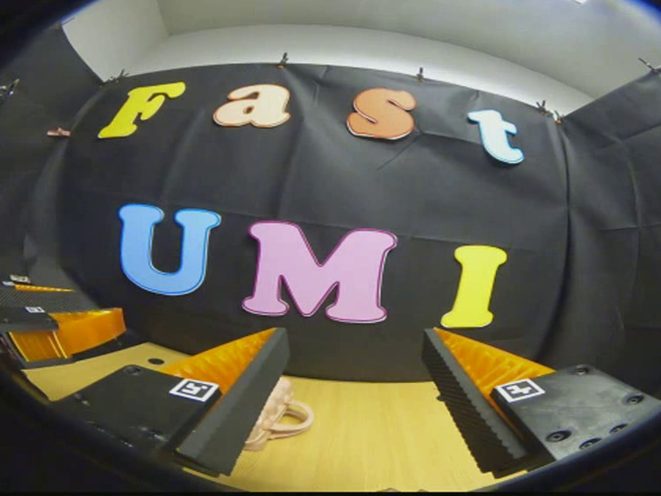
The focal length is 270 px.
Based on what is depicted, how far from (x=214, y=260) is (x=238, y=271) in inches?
3.10

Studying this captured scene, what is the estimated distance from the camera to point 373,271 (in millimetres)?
667

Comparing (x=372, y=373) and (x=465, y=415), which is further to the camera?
(x=372, y=373)

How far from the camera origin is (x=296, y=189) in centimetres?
67.4

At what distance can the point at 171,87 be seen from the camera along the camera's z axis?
611mm

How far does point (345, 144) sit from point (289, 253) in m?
0.363

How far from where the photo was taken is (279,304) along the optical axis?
0.664 metres

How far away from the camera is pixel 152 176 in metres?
0.642

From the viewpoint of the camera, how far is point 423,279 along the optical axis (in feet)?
2.218

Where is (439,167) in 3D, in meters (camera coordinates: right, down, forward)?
(0.303, -0.259, 0.681)

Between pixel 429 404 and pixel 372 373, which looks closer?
pixel 429 404

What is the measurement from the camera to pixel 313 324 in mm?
675

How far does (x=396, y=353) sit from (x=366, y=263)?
0.309 m

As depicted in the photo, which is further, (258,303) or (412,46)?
(412,46)

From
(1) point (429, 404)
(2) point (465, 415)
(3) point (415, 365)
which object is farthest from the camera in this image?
(3) point (415, 365)

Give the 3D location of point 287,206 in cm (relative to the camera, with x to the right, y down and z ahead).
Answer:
(-11.2, -11.9, 67.3)

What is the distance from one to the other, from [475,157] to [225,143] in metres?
0.744

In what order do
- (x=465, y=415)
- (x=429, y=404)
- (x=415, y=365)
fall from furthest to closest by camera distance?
(x=415, y=365) → (x=429, y=404) → (x=465, y=415)

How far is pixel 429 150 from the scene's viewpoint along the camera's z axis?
0.682 m

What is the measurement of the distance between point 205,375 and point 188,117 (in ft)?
2.901

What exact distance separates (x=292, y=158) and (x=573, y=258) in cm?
101.3

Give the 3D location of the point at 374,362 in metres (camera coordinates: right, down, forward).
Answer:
(0.118, 0.368, 0.687)

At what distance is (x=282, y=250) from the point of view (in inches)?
26.01
